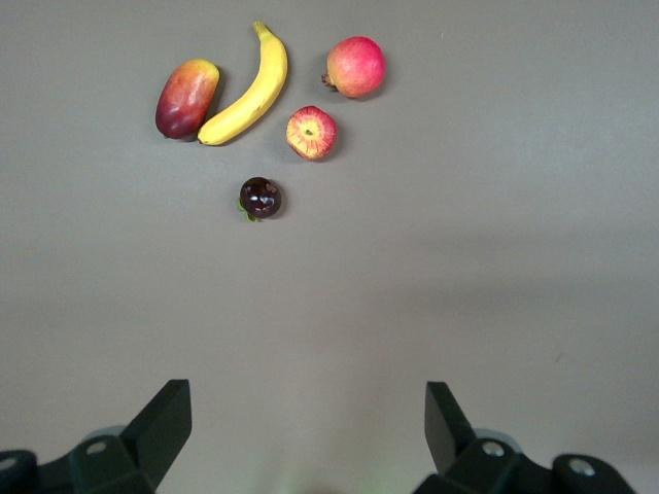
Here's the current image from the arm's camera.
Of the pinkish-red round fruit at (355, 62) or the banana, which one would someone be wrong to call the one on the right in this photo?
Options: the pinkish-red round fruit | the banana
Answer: the banana
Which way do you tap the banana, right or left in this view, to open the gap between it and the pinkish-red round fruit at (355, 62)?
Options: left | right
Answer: left
